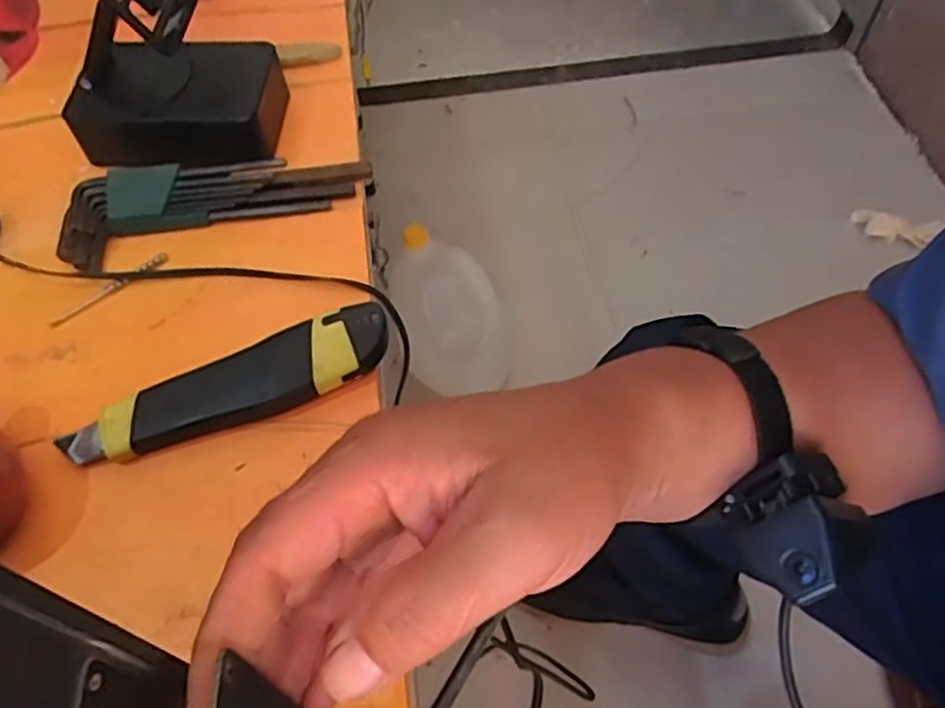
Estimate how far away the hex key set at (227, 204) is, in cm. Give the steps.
Edges: (56, 245), (368, 162)
Physical size across the line of sight ~ 19.3 cm
Apparent size = sqrt((368 - 56)**2 + (245 - 162)**2) = 323 px
Focal length ~ 710 px
Distance from the camera = focal length * physical size / apparent size = 710 * 19.3 / 323 = 42.4 cm
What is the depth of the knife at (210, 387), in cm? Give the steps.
Edges: (71, 462), (387, 328)
Physical size across the line of sight ~ 16.7 cm
Apparent size = sqrt((387 - 71)**2 + (462 - 328)**2) = 343 px
Distance from the camera = focal length * physical size / apparent size = 710 * 16.7 / 343 = 34.6 cm
